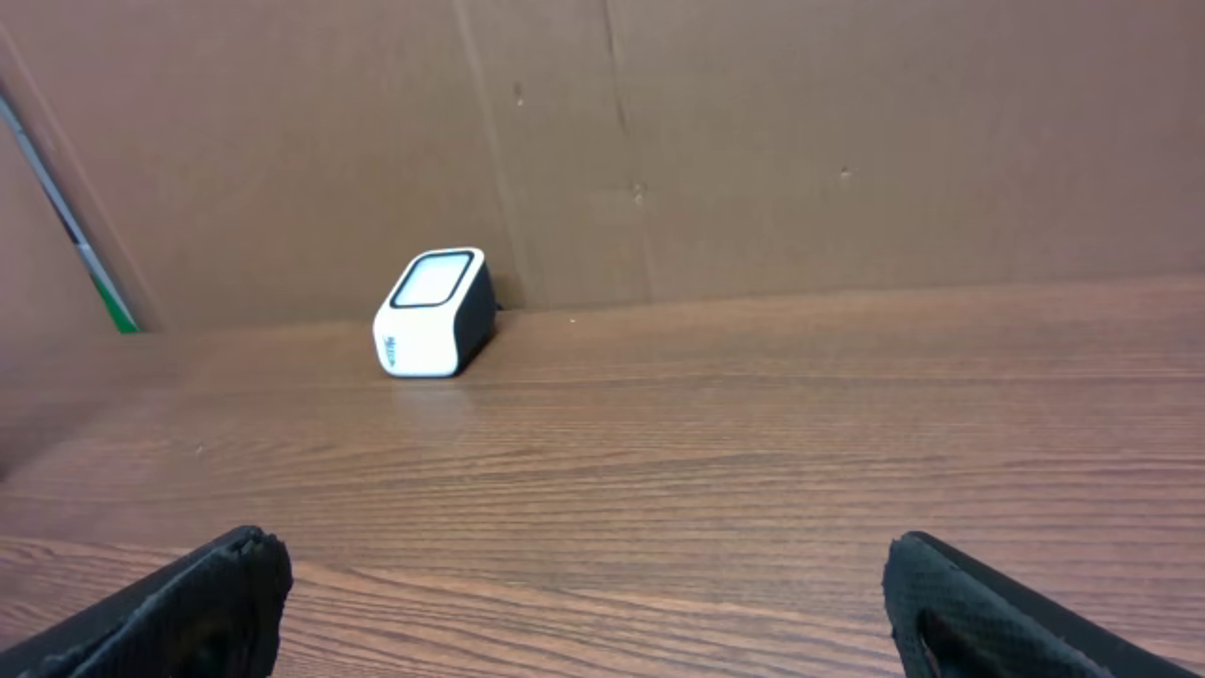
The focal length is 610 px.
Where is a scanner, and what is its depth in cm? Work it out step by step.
Pixel: (433, 313)
Edges: (375, 312), (496, 312)
Span in pixels = 496 - 375 = 121 px
True span: about 11.9 cm
Depth = focal length * true span / span in pixels = 610 * 11.9 / 121 = 60.0 cm
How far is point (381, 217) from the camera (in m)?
0.714
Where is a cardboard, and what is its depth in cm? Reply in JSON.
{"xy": [850, 130], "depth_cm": 53.0}
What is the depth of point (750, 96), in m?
0.540
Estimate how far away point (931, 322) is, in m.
0.509
